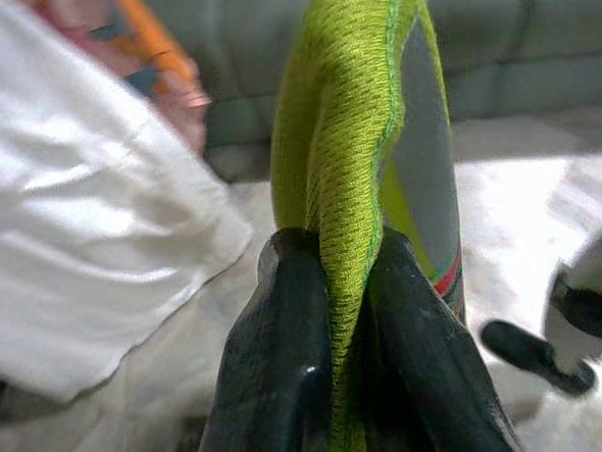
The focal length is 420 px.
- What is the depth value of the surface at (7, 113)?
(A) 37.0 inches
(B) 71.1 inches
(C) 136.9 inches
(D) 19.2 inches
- D
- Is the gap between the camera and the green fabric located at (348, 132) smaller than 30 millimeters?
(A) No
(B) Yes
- A
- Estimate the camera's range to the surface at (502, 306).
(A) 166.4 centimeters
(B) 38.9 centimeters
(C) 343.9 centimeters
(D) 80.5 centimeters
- D
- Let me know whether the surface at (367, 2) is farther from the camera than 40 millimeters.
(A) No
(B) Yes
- B
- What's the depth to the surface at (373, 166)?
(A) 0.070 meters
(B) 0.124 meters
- A
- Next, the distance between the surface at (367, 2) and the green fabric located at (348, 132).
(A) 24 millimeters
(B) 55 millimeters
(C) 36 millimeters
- A
